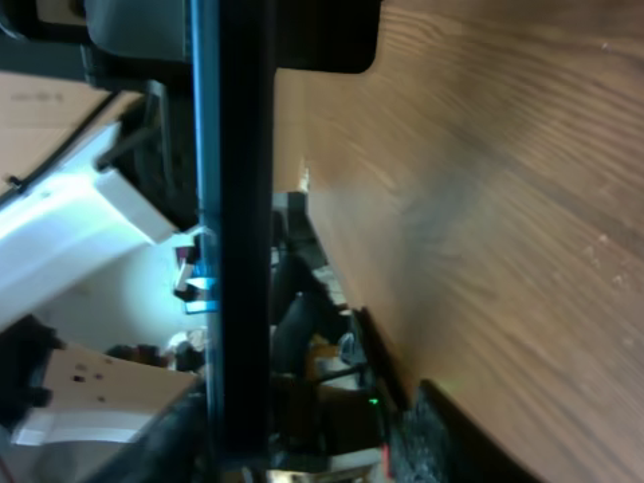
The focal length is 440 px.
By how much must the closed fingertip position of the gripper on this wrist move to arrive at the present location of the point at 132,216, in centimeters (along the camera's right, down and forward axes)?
(-9.9, -4.7, 13.1)

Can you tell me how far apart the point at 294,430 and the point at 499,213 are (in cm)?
27.6

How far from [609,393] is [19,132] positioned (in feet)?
3.169

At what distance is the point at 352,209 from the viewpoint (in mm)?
616

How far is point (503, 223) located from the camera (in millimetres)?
280

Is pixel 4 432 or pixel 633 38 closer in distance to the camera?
pixel 633 38

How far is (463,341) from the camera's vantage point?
0.344 m

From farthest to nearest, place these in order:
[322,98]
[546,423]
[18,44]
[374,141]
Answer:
[322,98]
[374,141]
[546,423]
[18,44]

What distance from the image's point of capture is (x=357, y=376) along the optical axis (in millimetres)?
545

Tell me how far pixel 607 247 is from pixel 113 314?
13.302 ft

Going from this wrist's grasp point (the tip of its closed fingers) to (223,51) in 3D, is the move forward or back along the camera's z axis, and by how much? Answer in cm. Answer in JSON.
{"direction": "back", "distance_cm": 5.2}

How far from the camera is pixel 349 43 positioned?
0.114 m

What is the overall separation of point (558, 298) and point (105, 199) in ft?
0.806

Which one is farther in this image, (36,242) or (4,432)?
(4,432)

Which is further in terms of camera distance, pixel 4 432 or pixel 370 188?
pixel 370 188

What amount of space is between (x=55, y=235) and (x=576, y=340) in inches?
11.05

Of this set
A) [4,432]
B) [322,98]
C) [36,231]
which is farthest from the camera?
[322,98]

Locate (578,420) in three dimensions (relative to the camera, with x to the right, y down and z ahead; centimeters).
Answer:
(13.9, 9.7, 23.2)

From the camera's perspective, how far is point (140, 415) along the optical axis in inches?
13.56

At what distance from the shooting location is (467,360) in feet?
1.114

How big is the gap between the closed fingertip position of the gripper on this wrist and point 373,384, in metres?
0.427

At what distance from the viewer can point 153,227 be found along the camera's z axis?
0.230 meters

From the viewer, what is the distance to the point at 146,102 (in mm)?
225

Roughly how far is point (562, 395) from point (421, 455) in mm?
221

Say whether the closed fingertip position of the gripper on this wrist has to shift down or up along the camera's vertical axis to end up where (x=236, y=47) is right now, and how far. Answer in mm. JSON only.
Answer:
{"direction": "up", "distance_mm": 53}

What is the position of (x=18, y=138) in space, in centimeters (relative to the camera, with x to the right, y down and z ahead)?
(-56.8, -19.2, 81.6)

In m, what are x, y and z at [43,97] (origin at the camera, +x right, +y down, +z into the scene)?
(-0.499, -0.259, 0.783)
